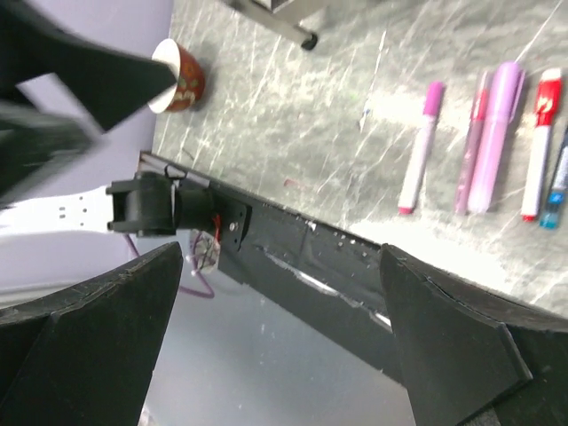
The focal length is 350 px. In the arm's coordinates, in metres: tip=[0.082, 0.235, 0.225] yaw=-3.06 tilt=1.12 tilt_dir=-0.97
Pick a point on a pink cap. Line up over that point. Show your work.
Pink cap: pixel (432, 102)
Where the gripper would land: (466, 236)
Offset right in the image: about -0.027 m
Offset up in the image: about 0.122 m
Image right, in the arm's axes = (cos(yaw), sin(yaw)) = (cos(-3.06), sin(-3.06)) = (-0.997, -0.082)
Image up, in the arm's axes = (-sin(yaw), cos(yaw)) = (0.082, -0.997)
Move = offset right * image right + offset up * image up = -0.027 * (-0.997, -0.082) + 0.122 * (0.082, -0.997) = (0.037, -0.119) m
New position = tip + move = (0.082, 0.235) + (0.037, -0.119) = (0.119, 0.116) m
Length of the move = sqrt(0.037^2 + (-0.119)^2) = 0.125 m
Lined up before moving (within 0.02 m)? 0.125 >= 0.02, so no
